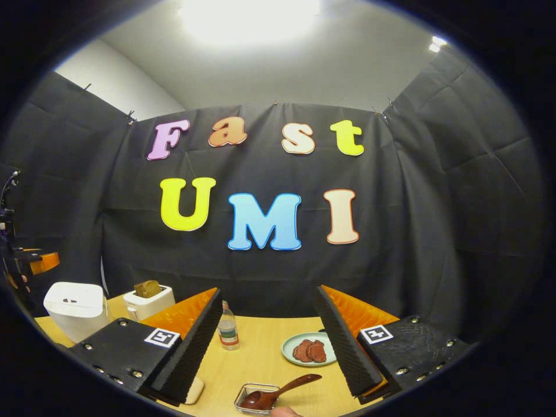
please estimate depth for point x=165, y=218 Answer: Around 86.8 centimetres
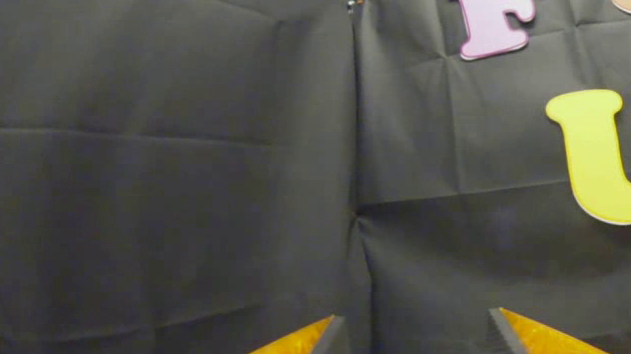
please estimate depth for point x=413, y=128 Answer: Around 81.2 centimetres
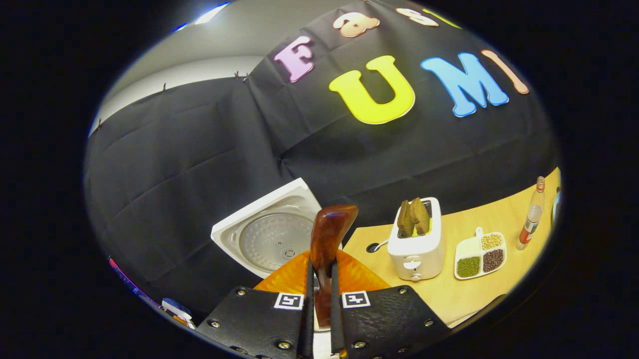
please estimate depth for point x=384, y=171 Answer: Around 69.5 centimetres
